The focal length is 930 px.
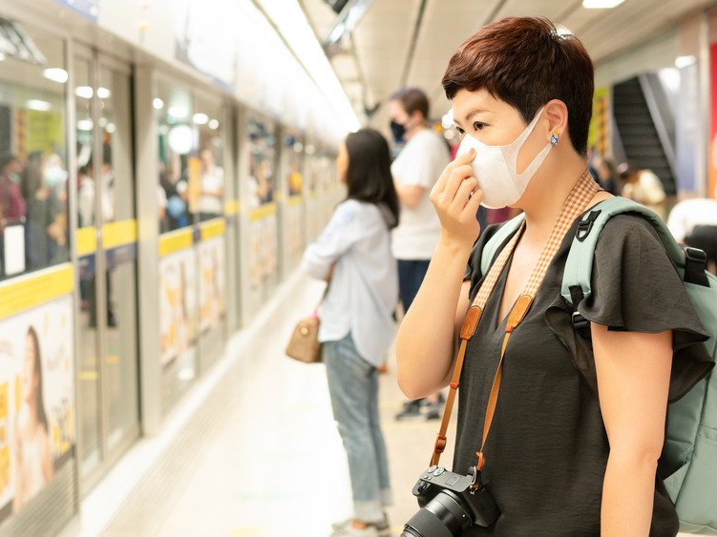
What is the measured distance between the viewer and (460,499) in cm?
133

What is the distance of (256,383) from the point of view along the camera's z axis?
6.78m

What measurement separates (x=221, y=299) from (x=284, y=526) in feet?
12.5

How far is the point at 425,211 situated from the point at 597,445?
12.8ft

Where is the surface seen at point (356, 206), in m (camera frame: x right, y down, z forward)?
(-0.01, -0.24, 3.59)

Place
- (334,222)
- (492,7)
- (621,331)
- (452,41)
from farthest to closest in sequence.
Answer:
1. (452,41)
2. (492,7)
3. (334,222)
4. (621,331)

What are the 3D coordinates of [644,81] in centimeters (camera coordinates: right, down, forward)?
(325, -213, 1070)

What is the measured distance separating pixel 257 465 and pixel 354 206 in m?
1.77

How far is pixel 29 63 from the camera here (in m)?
3.34

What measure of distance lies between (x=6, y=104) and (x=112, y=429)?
2.13 metres

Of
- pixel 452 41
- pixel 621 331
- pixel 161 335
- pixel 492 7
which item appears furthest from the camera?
pixel 452 41

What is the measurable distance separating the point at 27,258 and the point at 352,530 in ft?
5.28

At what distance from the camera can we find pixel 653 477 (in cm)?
123

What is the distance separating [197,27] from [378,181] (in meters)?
2.41

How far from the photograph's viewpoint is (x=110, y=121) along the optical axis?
15.6 ft

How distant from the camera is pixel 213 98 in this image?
7476 mm

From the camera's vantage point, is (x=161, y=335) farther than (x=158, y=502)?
Yes

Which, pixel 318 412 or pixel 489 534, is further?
pixel 318 412

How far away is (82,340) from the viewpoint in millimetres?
4661

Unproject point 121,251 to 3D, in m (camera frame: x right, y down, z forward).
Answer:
(-1.24, -0.09, 4.80)

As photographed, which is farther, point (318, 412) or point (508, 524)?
point (318, 412)

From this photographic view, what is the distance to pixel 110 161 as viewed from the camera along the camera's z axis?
15.6ft

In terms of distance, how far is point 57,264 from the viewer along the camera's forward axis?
356cm
